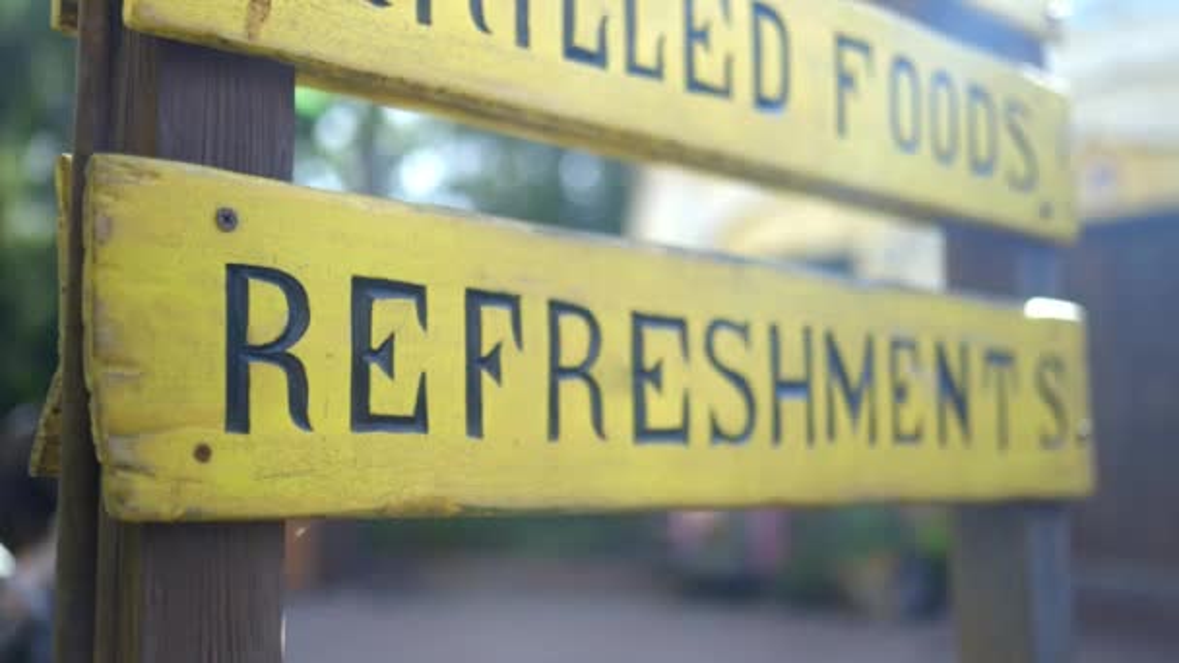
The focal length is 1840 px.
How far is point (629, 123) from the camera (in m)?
1.156
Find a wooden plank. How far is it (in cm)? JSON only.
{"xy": [528, 367], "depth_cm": 108.0}
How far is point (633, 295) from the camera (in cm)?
113.3
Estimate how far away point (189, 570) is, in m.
0.973
